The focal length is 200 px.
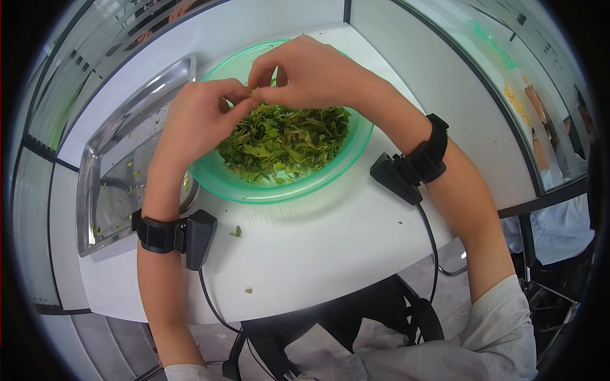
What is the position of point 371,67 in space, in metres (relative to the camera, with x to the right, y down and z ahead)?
(0.118, -0.215, 0.291)

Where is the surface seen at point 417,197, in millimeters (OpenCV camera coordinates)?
(133, 13, 206)

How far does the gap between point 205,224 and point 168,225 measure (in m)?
0.043

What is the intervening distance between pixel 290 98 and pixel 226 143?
11.0cm

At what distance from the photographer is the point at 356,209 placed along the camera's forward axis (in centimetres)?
23.6

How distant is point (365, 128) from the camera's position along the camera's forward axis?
0.597 ft

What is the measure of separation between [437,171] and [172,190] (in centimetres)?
25.3

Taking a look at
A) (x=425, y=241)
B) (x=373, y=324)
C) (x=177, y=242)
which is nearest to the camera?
(x=177, y=242)

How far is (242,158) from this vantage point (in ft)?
0.798

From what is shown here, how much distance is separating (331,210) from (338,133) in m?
0.095

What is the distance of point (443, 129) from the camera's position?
14.7 cm

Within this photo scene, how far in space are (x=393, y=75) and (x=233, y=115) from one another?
11.07 inches

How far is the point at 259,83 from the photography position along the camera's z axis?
0.659 feet

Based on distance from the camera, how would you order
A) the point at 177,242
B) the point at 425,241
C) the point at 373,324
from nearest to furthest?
1. the point at 177,242
2. the point at 425,241
3. the point at 373,324

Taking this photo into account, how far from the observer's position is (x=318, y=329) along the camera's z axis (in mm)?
332

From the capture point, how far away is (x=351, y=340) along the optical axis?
11.83 inches

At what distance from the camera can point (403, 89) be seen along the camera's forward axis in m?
0.275

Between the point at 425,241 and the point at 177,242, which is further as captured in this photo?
the point at 425,241

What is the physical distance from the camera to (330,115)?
0.231m

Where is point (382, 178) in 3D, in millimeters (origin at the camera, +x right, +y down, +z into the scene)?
(88, -9, 212)

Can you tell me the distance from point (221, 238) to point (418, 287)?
0.978 meters
